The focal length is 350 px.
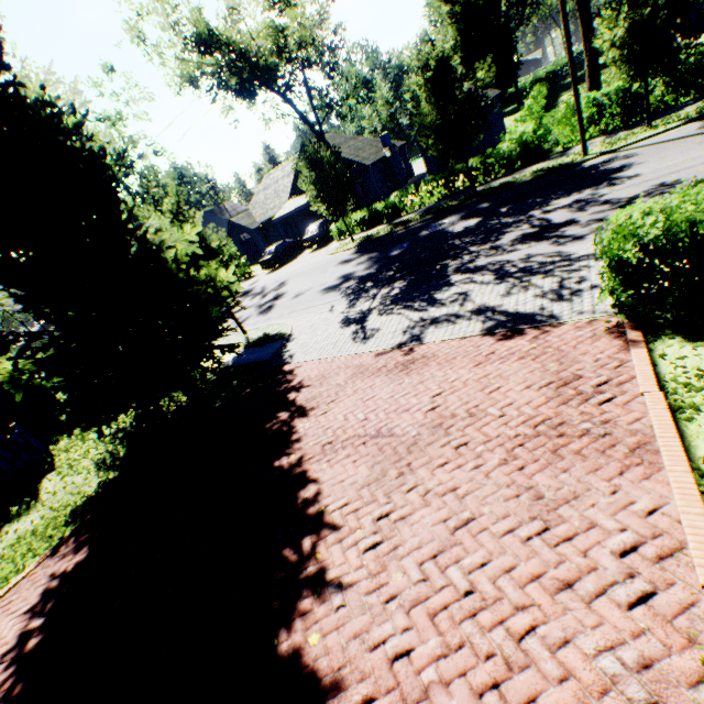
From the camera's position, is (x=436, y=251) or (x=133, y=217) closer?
(x=133, y=217)

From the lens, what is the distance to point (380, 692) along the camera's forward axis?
292 cm

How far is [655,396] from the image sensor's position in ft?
14.5

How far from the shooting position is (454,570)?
356cm

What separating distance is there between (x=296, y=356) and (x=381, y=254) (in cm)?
857

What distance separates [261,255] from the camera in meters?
42.8

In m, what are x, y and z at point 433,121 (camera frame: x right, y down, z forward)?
(3.84, -10.80, 16.50)

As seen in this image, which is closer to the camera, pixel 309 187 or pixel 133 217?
pixel 133 217

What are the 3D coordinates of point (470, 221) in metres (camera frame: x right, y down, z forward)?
(5.19, -5.73, 15.46)

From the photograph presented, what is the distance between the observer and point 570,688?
2.51m

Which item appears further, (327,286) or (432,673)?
(327,286)

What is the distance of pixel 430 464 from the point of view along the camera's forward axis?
500 cm

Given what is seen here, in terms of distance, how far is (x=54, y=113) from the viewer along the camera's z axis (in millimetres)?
7672

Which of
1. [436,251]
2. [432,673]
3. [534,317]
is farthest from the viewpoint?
[436,251]

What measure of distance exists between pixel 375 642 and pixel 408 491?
1.77m

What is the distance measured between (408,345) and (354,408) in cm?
261

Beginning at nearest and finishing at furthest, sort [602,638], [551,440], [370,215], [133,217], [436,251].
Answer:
[602,638], [551,440], [133,217], [436,251], [370,215]

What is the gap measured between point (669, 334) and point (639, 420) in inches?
86.1

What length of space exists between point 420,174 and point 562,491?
4103 centimetres

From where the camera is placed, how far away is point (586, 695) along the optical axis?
96.1 inches

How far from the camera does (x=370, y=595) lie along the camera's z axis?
12.1ft

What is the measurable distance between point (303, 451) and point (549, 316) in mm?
5703

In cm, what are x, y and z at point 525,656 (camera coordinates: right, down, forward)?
(136, 238, 276)
